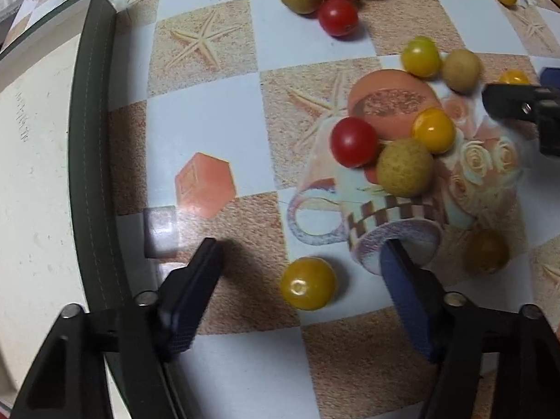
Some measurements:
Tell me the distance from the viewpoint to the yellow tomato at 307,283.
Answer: 101 millimetres
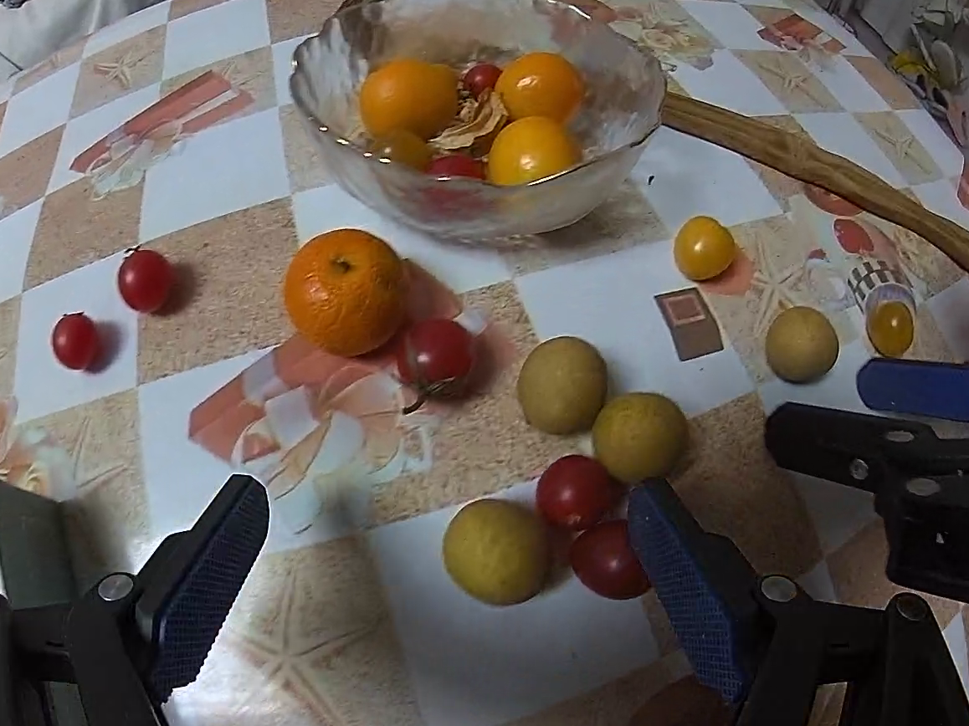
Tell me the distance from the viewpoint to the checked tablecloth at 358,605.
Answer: 125 millimetres
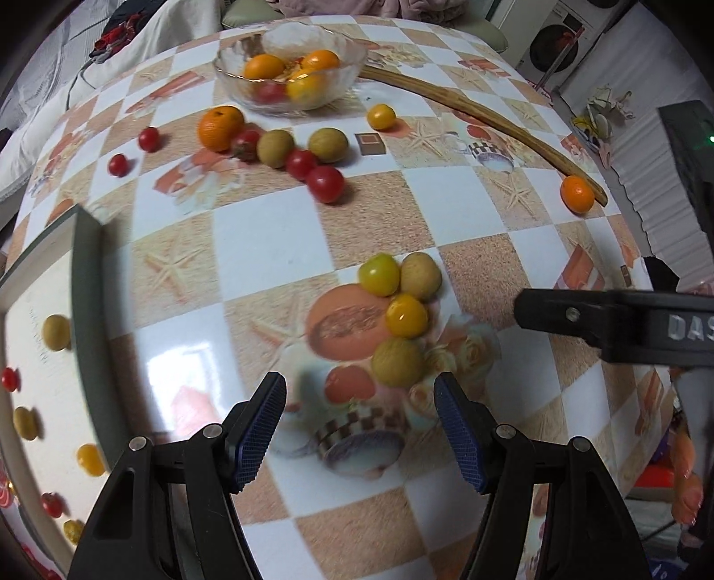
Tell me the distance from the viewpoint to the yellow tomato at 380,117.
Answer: 174 millimetres
